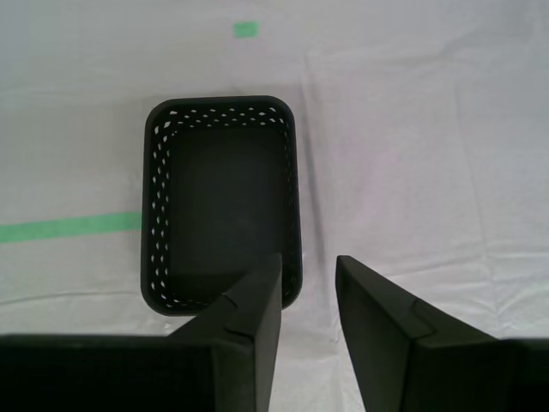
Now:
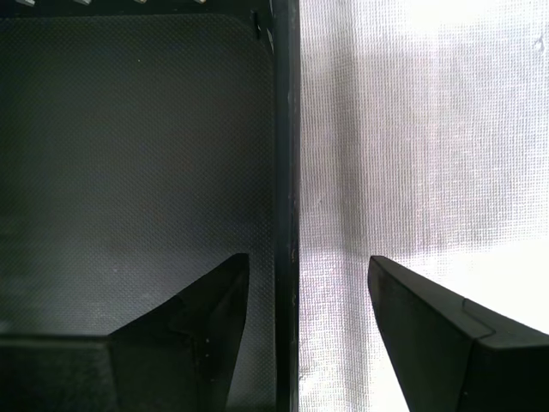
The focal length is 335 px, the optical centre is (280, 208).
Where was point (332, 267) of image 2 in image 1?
[308, 209]
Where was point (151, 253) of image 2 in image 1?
[241, 207]
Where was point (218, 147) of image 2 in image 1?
[266, 168]
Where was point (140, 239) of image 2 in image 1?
[237, 202]
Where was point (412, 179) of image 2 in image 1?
[333, 177]
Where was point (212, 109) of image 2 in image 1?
[264, 156]
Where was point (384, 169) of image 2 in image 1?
[323, 174]
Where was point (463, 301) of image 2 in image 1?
on the gripper
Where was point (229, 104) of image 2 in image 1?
[270, 155]
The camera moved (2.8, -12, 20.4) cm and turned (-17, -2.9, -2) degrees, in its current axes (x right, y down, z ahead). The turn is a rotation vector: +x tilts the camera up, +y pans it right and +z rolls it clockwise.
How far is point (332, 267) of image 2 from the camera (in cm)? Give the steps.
Match in image 1: (308, 209)
Lens distortion: small
Without the rotation = (308, 209) rotated by (17, 2.9, 2) degrees = (329, 108)
Parallax in y = 108 - 267 = -159 px
Pixels from centre = 108 - 208 = -100 px
Depth = (focal length × move down - pixels from centre × move ahead) / parallax = (335 × (-12) - (-100) × 20.4) / (-159) = (-4020 - (-2040)) / (-159) = -1980 / (-159) = 12.5 cm
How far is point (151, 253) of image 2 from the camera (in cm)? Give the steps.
Match in image 1: (241, 207)
Lens distortion: small
Without the rotation = (241, 207) rotated by (17, 2.9, 2) degrees = (259, 104)
Parallax in y = 104 - 253 = -149 px
Pixels from centre = 104 - 208 = -104 px
Depth = (focal length × move down - pixels from centre × move ahead) / parallax = (335 × (-12) - (-104) × 20.4) / (-149) = (-4020 - (-2121.6)) / (-149) = -1898.4 / (-149) = 12.7 cm
